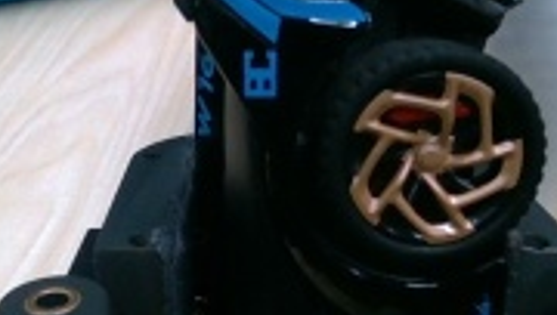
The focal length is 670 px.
distance camera the toy car seen at (366, 146)
Use cm.
Answer: 7.0 cm
distance camera point (146, 205)
Use cm.
Answer: 8.3 cm
distance camera point (273, 128)
Use cm.
Answer: 7.2 cm
